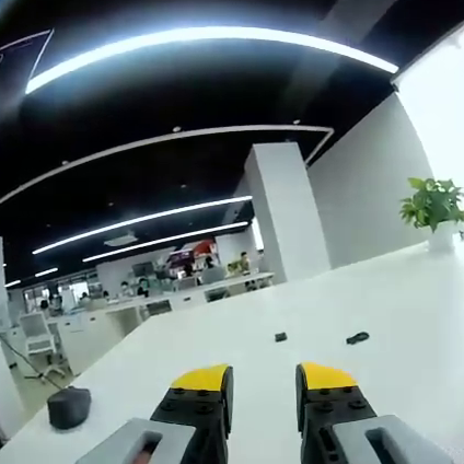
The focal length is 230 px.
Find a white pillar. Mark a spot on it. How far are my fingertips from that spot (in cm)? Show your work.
Where the fingertips would meet: pixel (252, 348), depth ≈ 12.4 cm
White pillar: pixel (296, 252), depth ≈ 318.0 cm
Ahead = object depth − fingertip depth = 318.0 − 12.4 = 305.6 cm
Right of the fingertips ≈ 54.4 cm
Down from the fingertips ≈ -14.6 cm
Distance = √(ahead² + right² + down²) = √(305.6² + 54.4² + (-14.6)²) = 310.7 cm
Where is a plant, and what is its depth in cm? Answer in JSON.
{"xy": [432, 207], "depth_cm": 78.9}
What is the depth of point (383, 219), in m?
2.697
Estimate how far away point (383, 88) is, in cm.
192.2
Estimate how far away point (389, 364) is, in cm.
20.1
